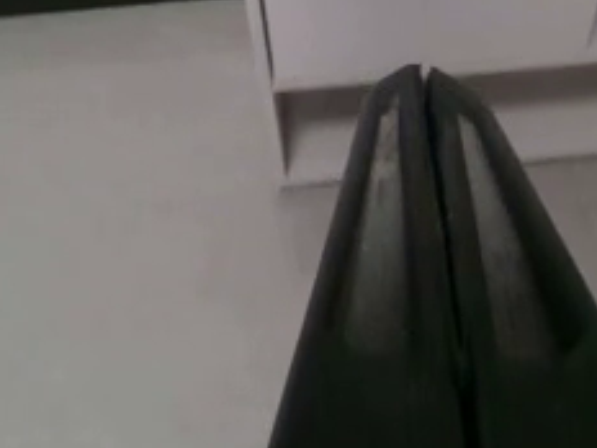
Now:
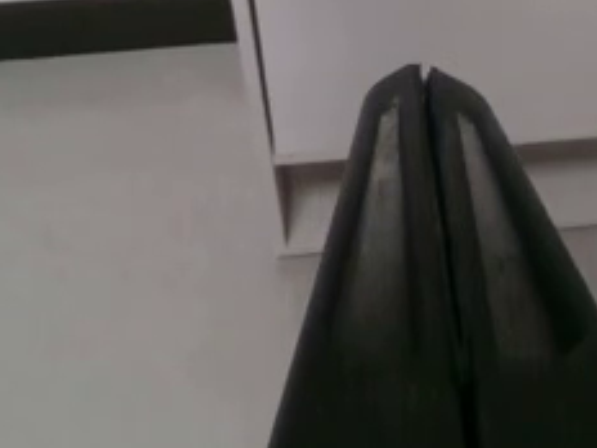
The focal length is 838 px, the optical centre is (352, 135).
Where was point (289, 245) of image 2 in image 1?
[290, 177]
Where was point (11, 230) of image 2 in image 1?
[30, 167]
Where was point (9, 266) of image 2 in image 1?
[28, 199]
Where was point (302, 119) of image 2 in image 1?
[302, 49]
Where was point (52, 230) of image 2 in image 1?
[69, 167]
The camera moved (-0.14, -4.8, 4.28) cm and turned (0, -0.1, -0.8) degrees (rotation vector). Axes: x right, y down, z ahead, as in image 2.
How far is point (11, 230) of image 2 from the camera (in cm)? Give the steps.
In image 1: (30, 167)
Lens distortion: small
Without the rotation = (30, 167) rotated by (0, 0.1, 0.8) degrees = (31, 162)
Disparity in y = 162 - 230 = -68 px
Pixels from centre = 162 - 135 = 27 px
Depth = (focal length · move down - pixels from centre · move ahead) / disparity = (838 · (-4.8) - 27 · 4.28) / (-68) = (-4022.4 - 115.56) / (-68) = -4137.96 / (-68) = 60.9 cm
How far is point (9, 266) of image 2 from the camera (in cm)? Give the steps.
In image 1: (28, 199)
Lens distortion: small
Without the rotation = (28, 199) rotated by (0, 0.1, 0.8) degrees = (29, 194)
Disparity in y = 194 - 266 = -72 px
Pixels from centre = 194 - 135 = 59 px
Depth = (focal length · move down - pixels from centre · move ahead) / disparity = (838 · (-4.8) - 59 · 4.28) / (-72) = (-4022.4 - 252.52) / (-72) = -4274.92 / (-72) = 59.4 cm
